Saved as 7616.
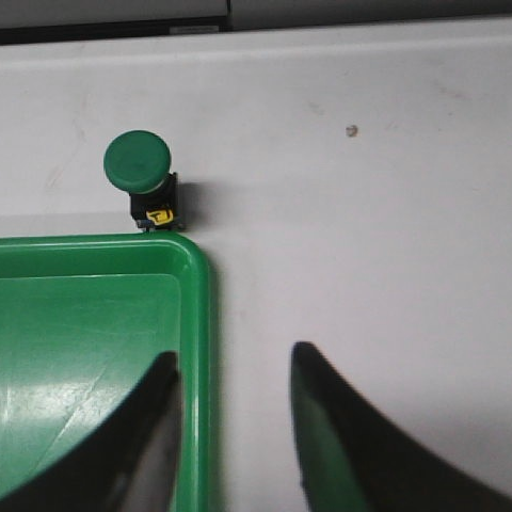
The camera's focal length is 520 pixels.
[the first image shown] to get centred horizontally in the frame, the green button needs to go right.
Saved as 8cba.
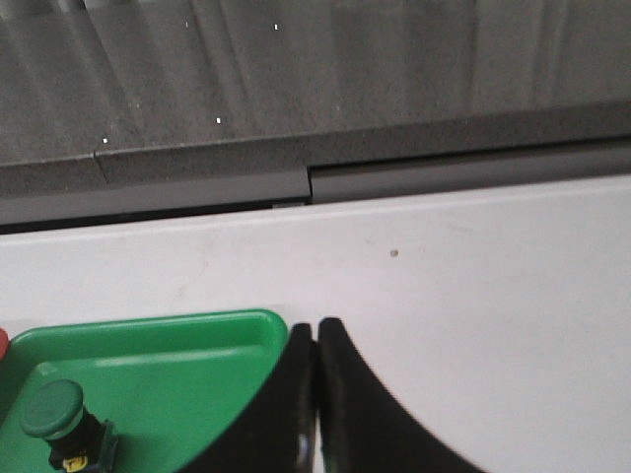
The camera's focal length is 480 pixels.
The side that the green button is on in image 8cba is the left.
